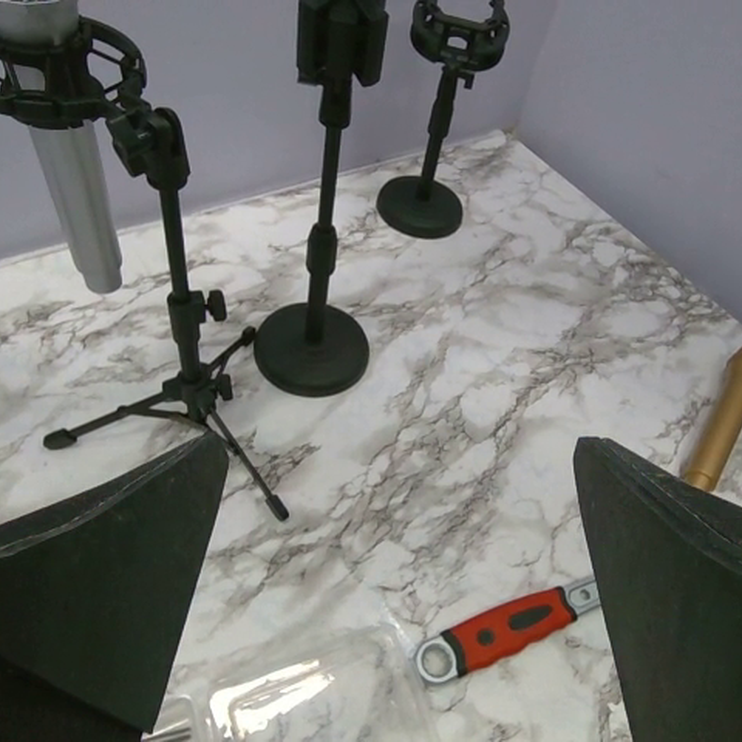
Would a leftward sideways sweep of the gripper, in the camera's view, be the direction that could clip the silver microphone at 70,155?
yes
With the picture turned half a revolution, where would the gripper lie relative to the silver microphone at 70,155, right or left?
left
